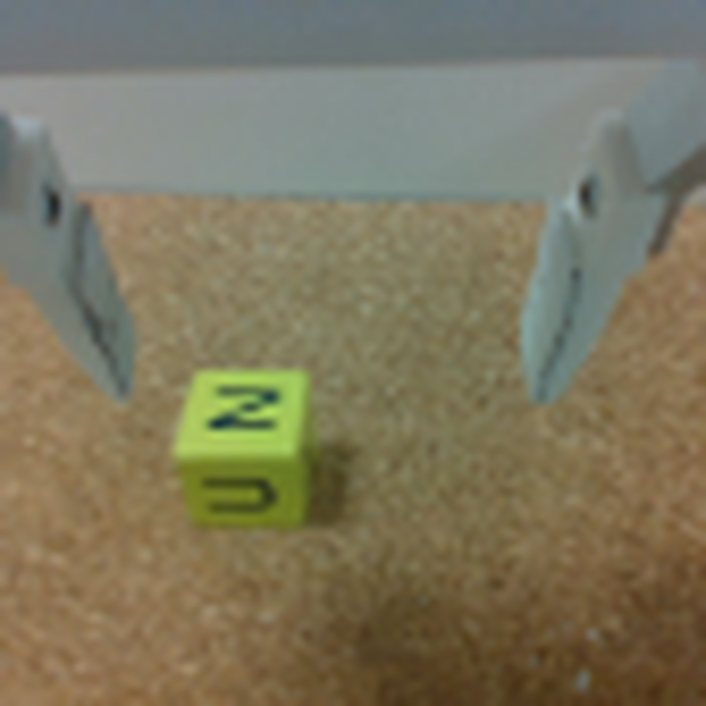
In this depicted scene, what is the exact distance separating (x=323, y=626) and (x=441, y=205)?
7.89 inches

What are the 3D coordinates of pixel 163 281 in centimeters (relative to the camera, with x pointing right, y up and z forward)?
(-7.9, 2.9, 35.3)

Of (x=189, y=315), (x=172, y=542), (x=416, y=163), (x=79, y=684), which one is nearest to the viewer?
(x=79, y=684)

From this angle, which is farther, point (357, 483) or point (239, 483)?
point (357, 483)

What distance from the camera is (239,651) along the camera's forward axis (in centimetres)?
24.1

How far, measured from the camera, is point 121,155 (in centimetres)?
41.7

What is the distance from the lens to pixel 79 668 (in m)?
0.239

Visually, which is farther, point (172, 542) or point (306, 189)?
point (306, 189)

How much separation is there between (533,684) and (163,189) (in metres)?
0.285

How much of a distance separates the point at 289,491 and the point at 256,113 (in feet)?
0.667

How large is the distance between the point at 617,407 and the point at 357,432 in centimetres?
8.8

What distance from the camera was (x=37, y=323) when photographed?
0.338 metres

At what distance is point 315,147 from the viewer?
0.398 m

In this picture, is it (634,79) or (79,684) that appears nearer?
(79,684)

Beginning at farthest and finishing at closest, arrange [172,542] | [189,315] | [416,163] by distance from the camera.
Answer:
[416,163] → [189,315] → [172,542]

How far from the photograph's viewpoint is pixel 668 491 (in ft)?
0.897

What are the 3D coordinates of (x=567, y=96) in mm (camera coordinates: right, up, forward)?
(85, 107, 367)

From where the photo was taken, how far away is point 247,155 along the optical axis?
1.331ft

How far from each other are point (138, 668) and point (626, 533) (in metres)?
0.143

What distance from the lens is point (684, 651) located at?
237 millimetres

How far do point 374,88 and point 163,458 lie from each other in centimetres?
18.8

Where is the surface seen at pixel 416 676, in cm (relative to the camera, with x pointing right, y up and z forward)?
(1.4, -8.5, 23.5)

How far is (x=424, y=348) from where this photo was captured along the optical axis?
1.055 feet
